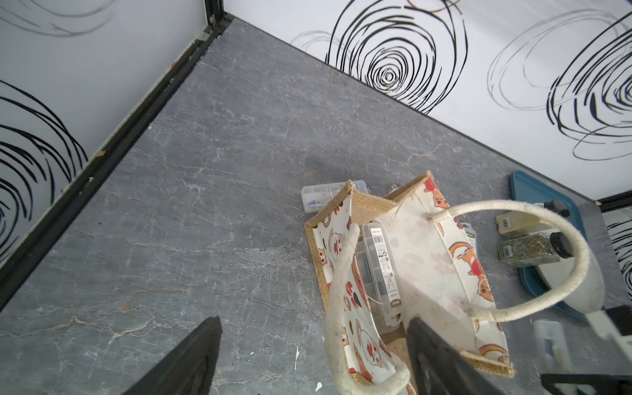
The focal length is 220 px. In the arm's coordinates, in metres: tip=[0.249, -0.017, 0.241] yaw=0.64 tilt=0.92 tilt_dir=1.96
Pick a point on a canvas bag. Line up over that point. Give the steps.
Canvas bag: pixel (427, 273)
Spot straight below the gripper: (262, 309)
Error right in the picture ≈ 0.222 m
Error up in the picture ≈ 0.043 m
Picture right, in the arm's axes = (cos(yaw), sin(yaw)) = (cos(0.64), sin(0.64)) = (0.802, 0.597)
Picture up, in the arm's axes = (-sin(yaw), cos(yaw)) = (-0.597, 0.802)
Move = error right × picture right + error up × picture up = 0.222 × (0.802, 0.597) + 0.043 × (-0.597, 0.802) = (0.152, 0.167) m
Target = tip + move = (0.249, -0.017) + (0.152, 0.167) = (0.401, 0.150) m
Length of the move = √(0.152² + 0.167²) = 0.226 m
Lined up before the move (within 0.02 m)? 0.226 ≥ 0.02, so no
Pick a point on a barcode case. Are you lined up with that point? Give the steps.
Barcode case: pixel (378, 270)
Spot straight below the gripper: (262, 309)
Error right in the picture ≈ 0.165 m
Error up in the picture ≈ 0.049 m
Picture right, in the arm's axes = (cos(yaw), sin(yaw)) = (cos(0.64), sin(0.64)) = (0.802, 0.597)
Picture up, in the arm's axes = (-sin(yaw), cos(yaw)) = (-0.597, 0.802)
Move = error right × picture right + error up × picture up = 0.165 × (0.802, 0.597) + 0.049 × (-0.597, 0.802) = (0.103, 0.138) m
Target = tip + move = (0.249, -0.017) + (0.103, 0.138) = (0.352, 0.121) m
Length of the move = √(0.103² + 0.138²) = 0.172 m
Lined up (within 0.02 m)? 0.172 ≥ 0.02, so no
